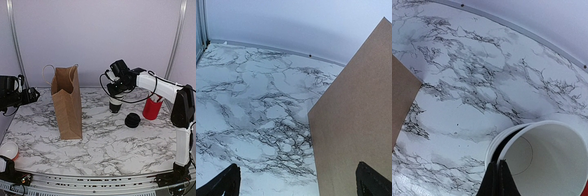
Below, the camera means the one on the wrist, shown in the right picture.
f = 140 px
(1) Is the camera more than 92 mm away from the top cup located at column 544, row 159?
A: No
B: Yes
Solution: B: Yes
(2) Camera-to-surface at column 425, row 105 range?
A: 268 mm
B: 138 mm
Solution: A: 268 mm
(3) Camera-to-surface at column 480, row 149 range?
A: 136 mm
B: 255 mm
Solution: B: 255 mm
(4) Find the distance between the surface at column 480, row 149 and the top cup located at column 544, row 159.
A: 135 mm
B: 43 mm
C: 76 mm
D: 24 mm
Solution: A: 135 mm
